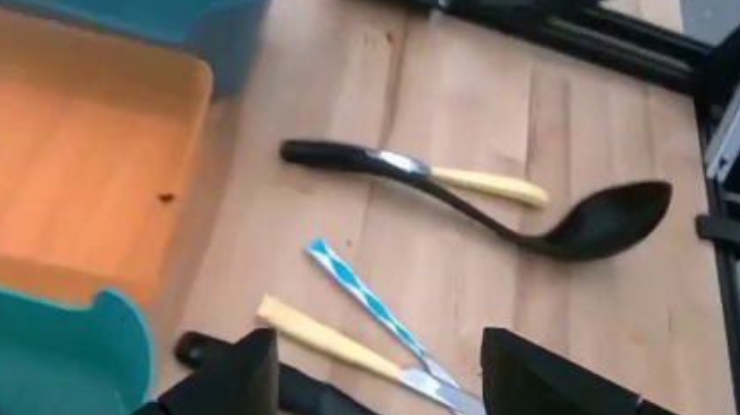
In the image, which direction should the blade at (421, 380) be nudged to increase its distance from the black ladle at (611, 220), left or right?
left
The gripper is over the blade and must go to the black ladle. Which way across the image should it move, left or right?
right
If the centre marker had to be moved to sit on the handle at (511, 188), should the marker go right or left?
right
